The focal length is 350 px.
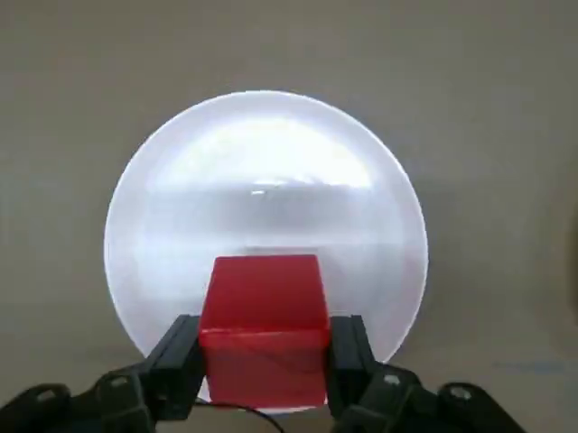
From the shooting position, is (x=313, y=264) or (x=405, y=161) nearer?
(x=313, y=264)

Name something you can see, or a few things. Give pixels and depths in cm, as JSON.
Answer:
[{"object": "red cube", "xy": [266, 330], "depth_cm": 12.2}]

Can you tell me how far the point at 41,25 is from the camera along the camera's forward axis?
21.4cm

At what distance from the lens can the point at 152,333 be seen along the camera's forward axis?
21.2cm

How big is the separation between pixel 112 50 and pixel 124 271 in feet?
0.44

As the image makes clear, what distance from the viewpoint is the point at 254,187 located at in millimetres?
206

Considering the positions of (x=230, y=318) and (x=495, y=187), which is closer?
(x=230, y=318)

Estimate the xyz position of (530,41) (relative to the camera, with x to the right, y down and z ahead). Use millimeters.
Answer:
(135, -101, 196)

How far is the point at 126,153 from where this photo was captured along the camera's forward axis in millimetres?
216

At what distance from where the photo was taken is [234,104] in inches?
7.67

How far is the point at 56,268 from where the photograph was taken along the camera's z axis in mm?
225

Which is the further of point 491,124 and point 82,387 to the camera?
point 82,387

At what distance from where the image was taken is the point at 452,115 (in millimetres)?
201

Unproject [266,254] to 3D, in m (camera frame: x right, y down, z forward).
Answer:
(-0.015, 0.021, 0.209)

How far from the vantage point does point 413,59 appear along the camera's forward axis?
201mm

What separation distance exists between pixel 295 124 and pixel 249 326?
0.388 feet

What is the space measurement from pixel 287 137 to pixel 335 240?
0.07m

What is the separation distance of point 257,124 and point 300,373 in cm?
13.3
